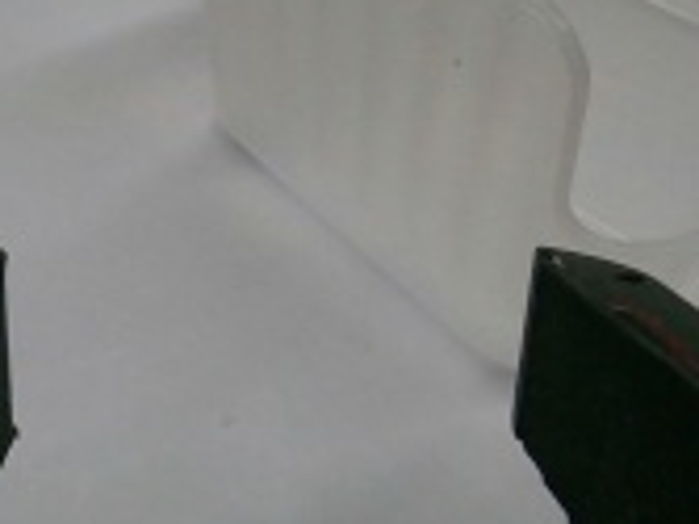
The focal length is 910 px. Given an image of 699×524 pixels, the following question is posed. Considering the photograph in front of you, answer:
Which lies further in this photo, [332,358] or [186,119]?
[186,119]

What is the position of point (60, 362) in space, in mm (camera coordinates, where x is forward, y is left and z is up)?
(196, 65, -23)

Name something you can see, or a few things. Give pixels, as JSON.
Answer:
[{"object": "container", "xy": [588, 27]}]

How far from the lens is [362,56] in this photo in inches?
7.24

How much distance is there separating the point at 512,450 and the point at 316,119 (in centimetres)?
8.3

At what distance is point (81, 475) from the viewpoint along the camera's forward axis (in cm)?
17.7

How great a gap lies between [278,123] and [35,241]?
0.07m

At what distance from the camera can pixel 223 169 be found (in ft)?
0.81

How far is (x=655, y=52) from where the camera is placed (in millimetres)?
209

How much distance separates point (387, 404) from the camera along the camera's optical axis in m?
0.20

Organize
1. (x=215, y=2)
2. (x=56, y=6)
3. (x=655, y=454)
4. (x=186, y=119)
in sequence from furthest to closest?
(x=56, y=6) > (x=186, y=119) > (x=215, y=2) > (x=655, y=454)

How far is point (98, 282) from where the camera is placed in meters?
0.21

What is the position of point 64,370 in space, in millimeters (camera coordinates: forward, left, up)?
(194, 63, -24)

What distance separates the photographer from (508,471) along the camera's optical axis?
0.632 ft

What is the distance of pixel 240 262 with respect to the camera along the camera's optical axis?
0.733 ft

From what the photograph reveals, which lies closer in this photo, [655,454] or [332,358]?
[655,454]

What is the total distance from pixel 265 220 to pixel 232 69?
39mm

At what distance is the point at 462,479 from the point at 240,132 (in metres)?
0.11
